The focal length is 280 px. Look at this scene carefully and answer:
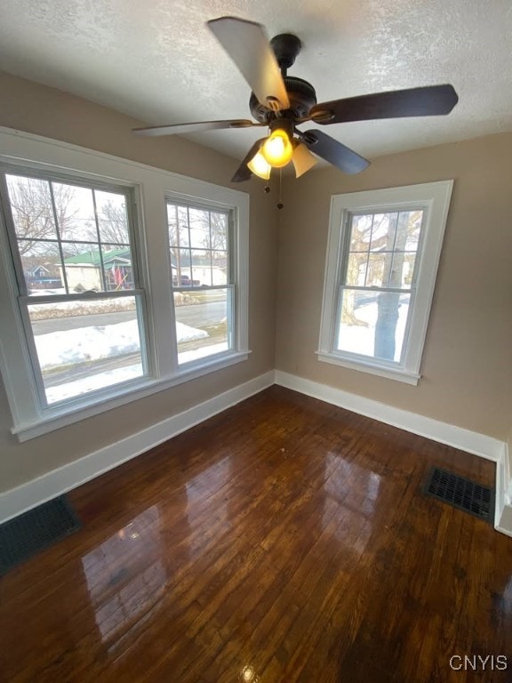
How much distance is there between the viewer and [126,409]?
7.20 feet

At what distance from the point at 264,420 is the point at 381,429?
1.16 meters

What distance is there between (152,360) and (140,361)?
9 centimetres

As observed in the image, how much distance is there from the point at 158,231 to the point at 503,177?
2535 mm

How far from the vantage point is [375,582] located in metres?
1.41

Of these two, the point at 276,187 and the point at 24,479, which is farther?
the point at 276,187

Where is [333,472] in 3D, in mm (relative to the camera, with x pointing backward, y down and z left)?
(-2148, 1020, -605)

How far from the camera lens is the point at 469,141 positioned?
204cm

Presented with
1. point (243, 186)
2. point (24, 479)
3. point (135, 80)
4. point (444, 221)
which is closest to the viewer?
point (135, 80)

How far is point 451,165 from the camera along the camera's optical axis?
7.00 feet

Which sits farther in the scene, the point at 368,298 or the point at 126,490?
the point at 368,298

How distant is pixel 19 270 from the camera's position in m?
1.59

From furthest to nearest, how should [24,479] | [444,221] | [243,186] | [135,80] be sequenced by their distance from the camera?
1. [243,186]
2. [444,221]
3. [24,479]
4. [135,80]

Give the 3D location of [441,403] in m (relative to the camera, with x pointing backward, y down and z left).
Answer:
(-2.49, 0.56, -1.67)

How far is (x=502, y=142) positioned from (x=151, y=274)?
2.69 meters

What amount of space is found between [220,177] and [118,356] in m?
1.77

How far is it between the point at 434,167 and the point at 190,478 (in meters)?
3.08

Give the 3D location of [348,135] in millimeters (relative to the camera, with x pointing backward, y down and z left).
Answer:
(-2027, -1511, -682)

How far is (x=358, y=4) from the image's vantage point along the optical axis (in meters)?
1.01

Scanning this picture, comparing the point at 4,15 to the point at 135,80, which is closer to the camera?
the point at 4,15

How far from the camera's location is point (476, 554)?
5.10ft

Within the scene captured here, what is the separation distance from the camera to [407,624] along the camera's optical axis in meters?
1.25

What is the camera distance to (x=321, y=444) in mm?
2479
